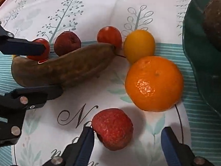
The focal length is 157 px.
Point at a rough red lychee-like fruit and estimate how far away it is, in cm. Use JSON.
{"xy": [113, 129], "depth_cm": 10.7}
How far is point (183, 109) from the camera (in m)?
0.13
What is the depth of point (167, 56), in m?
0.16
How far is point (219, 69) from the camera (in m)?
0.13
